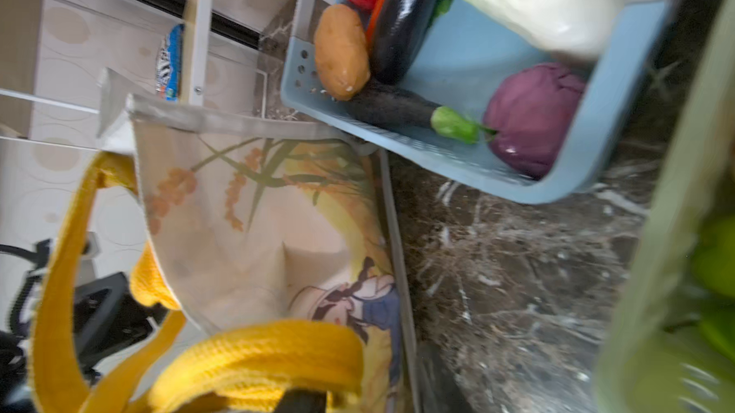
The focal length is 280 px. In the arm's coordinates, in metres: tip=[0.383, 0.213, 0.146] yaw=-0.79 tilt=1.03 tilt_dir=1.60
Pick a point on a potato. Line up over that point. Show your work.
Potato: pixel (341, 51)
Going straight down, the gripper lands at: (369, 359)
Offset right in the image ≈ -0.107 m
Offset up in the image ≈ 0.195 m
Image right, in the arm's axes = (cos(yaw), sin(yaw)) = (cos(-0.79), sin(-0.79)) = (0.704, -0.710)
Image up, in the arm's axes = (-sin(yaw), cos(yaw)) = (0.710, 0.704)
Move = offset right × image right + offset up × image up = -0.107 × (0.704, -0.710) + 0.195 × (0.710, 0.704) = (0.063, 0.213) m
Goal = tip + move = (0.383, 0.213) + (0.063, 0.213) = (0.446, 0.426) m
Distance to move = √(0.063² + 0.213²) = 0.222 m
Lined up before moving (within 0.02 m)? 0.222 ≥ 0.02, so no
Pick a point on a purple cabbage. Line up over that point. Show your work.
Purple cabbage: pixel (530, 119)
Going straight down, the gripper lands at: (369, 359)
Offset right in the image ≈ 0.031 m
Offset up in the image ≈ 0.092 m
Image right, in the arm's axes = (cos(yaw), sin(yaw)) = (cos(-0.79), sin(-0.79)) = (0.704, -0.710)
Image up, in the arm's axes = (-sin(yaw), cos(yaw)) = (0.710, 0.704)
Move = offset right × image right + offset up × image up = 0.031 × (0.704, -0.710) + 0.092 × (0.710, 0.704) = (0.087, 0.043) m
Goal = tip + move = (0.383, 0.213) + (0.087, 0.043) = (0.470, 0.256) m
Distance to move = √(0.087² + 0.043²) = 0.097 m
Lined up before moving (within 0.02 m)? 0.097 ≥ 0.02, so no
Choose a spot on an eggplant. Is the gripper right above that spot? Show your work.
Eggplant: pixel (405, 20)
Going straight down, the gripper lands at: (369, 359)
Offset right in the image ≈ -0.053 m, after correcting for the viewing angle (in raw pixels, the point is right of the landing spot)
Offset up in the image ≈ 0.201 m
Image right, in the arm's axes = (cos(yaw), sin(yaw)) = (cos(-0.79), sin(-0.79)) = (0.704, -0.710)
Image up, in the arm's axes = (-sin(yaw), cos(yaw)) = (0.710, 0.704)
Move = offset right × image right + offset up × image up = -0.053 × (0.704, -0.710) + 0.201 × (0.710, 0.704) = (0.105, 0.179) m
Goal = tip + move = (0.383, 0.213) + (0.105, 0.179) = (0.488, 0.392) m
Distance to move = √(0.105² + 0.179²) = 0.208 m
Lined up (within 0.02 m)? 0.208 ≥ 0.02, so no
